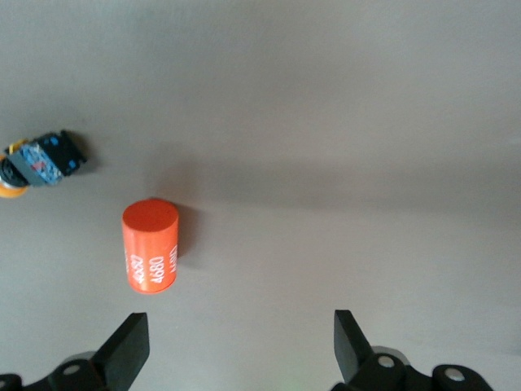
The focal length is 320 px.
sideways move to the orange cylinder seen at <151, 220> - 8.3 cm to the left
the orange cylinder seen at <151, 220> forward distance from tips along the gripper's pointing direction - 10.1 cm
